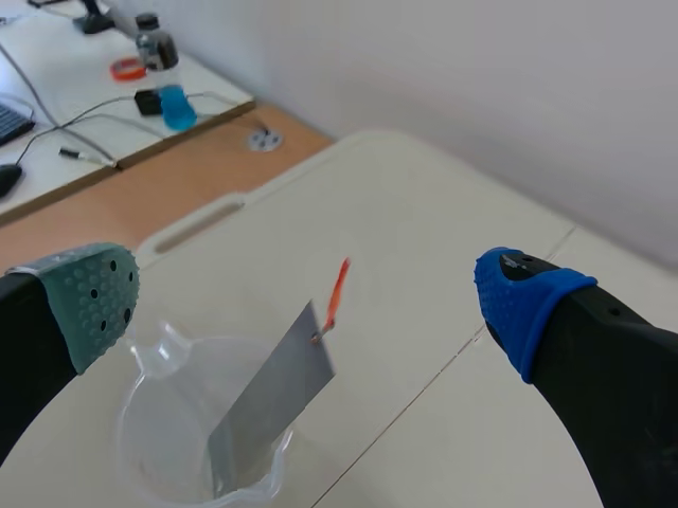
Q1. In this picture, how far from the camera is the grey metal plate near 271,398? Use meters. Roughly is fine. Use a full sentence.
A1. The grey metal plate near 271,398 appears at a camera distance of 0.22m.

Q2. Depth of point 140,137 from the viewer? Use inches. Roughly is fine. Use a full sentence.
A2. Relative to the camera, point 140,137 sits at a depth of 35in.

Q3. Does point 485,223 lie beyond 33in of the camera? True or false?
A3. False.

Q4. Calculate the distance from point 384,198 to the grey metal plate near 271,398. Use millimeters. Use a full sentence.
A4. The Euclidean distance from point 384,198 to the grey metal plate near 271,398 measures 273mm.

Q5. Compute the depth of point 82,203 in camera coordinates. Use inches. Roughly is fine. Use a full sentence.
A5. The distance between the lens and point 82,203 is 30in.

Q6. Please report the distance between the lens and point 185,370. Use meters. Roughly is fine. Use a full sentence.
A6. The distance from the camera to point 185,370 is 0.25m.

